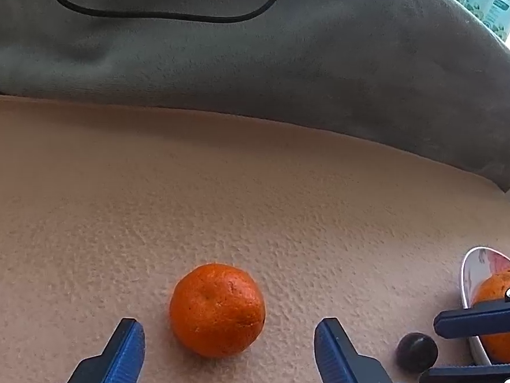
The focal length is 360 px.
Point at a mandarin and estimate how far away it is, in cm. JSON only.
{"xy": [218, 309], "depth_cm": 13.8}
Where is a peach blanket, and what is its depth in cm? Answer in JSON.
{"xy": [5, 253], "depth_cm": 15.0}
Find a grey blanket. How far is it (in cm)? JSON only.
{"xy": [178, 40], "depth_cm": 21.3}
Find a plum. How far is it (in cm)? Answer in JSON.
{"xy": [416, 352], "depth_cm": 16.9}
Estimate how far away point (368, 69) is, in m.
0.253
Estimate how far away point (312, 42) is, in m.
0.224
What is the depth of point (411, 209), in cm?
29.7
